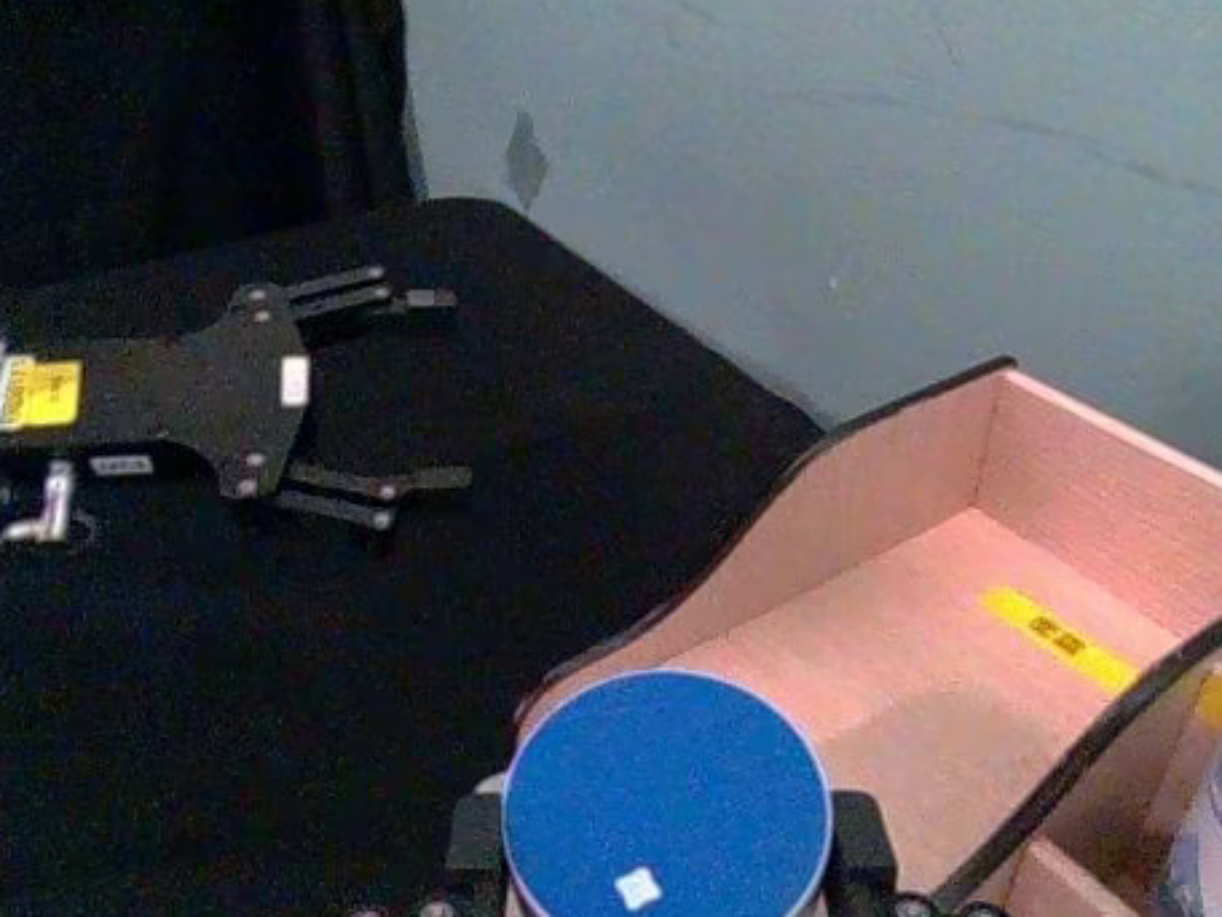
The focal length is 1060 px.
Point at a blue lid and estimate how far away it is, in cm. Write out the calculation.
Position in the image: (668, 808)
Opposite edges: (505, 819), (829, 819)
Size in pixels = 829 - 505 = 324 px
True size ≈ 4.5 cm
Distance = focal length · true size / size in pixels = 1060 · 4.5 / 324 = 14.7 cm
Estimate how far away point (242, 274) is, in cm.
73.7
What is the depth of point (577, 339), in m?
0.646
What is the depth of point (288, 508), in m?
0.324
